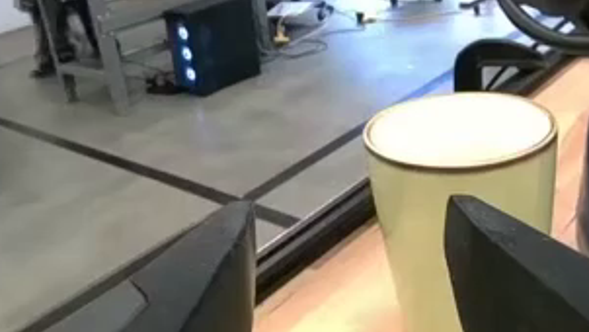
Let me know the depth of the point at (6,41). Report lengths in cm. Around 505.7 centimeters.
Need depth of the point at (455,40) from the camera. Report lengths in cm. Around 373.2 centimeters.
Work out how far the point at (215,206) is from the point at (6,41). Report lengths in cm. Around 364.5 centimeters.
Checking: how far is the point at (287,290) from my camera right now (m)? Around 0.407 meters.
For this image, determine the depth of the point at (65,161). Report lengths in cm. Around 284.9 centimeters.
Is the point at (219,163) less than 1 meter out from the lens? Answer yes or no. No.
